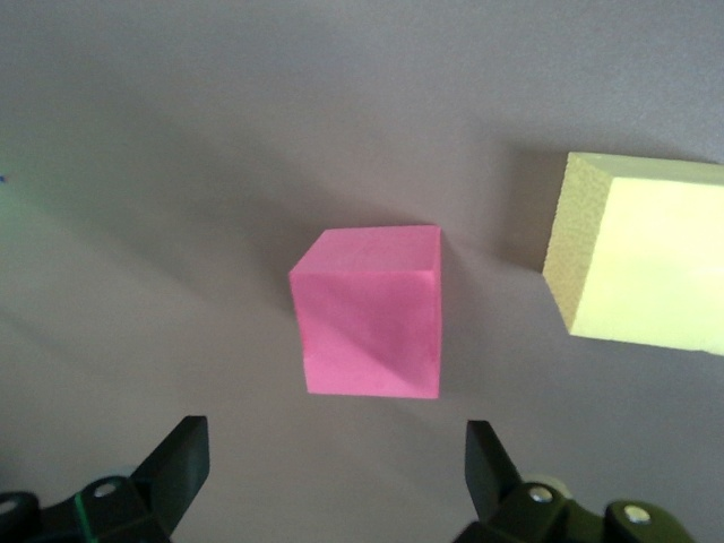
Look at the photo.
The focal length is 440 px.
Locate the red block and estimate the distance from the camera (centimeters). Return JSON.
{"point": [370, 312], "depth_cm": 17.5}

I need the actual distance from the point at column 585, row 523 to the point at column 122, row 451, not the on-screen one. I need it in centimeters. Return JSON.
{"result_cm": 33.9}

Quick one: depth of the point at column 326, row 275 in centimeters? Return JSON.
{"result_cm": 17.3}

